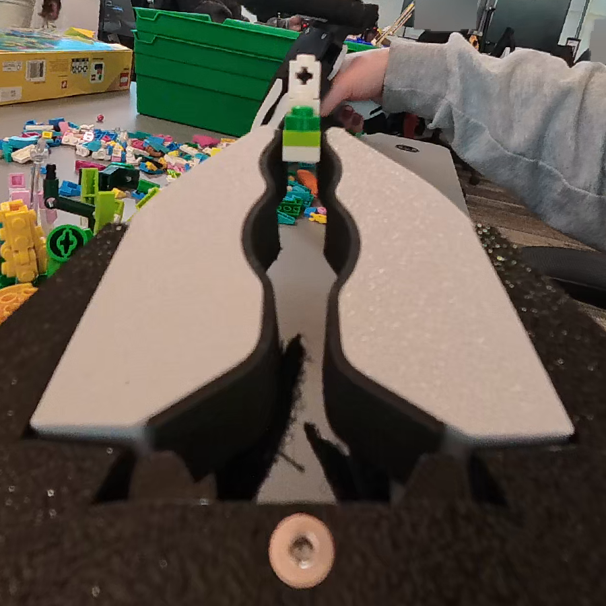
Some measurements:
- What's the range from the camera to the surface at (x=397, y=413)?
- approx. 7.2 centimeters
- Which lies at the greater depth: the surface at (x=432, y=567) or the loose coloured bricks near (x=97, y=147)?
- the loose coloured bricks near (x=97, y=147)
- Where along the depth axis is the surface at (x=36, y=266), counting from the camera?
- approx. 22.8 centimeters
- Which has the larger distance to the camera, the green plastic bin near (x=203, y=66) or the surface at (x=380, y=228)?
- the green plastic bin near (x=203, y=66)
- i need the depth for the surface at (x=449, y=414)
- approx. 7.1 centimeters
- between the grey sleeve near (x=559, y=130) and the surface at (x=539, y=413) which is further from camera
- the grey sleeve near (x=559, y=130)
